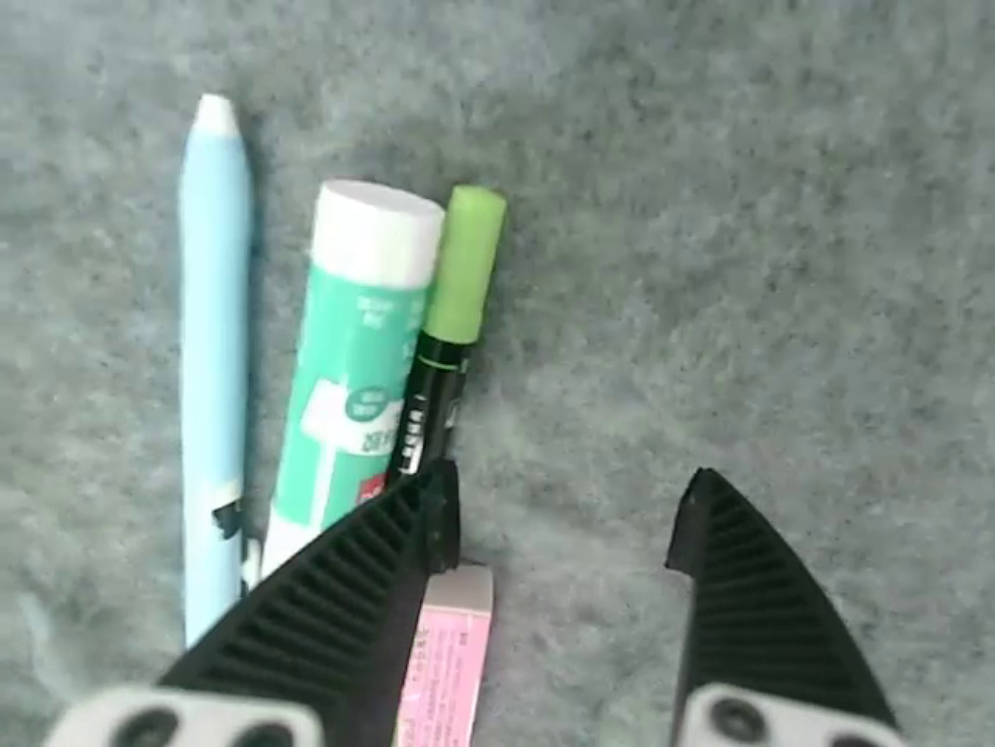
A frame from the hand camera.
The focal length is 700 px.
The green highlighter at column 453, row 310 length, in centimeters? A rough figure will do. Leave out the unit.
5

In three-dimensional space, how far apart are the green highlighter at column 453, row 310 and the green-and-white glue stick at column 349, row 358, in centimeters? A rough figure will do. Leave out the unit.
2

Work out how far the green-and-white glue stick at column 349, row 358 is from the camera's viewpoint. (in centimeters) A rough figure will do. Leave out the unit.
11

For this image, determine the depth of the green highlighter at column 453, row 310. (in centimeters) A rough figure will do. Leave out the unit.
12

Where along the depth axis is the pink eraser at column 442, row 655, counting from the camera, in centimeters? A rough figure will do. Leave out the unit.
14

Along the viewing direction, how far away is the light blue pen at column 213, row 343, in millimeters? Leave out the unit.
119

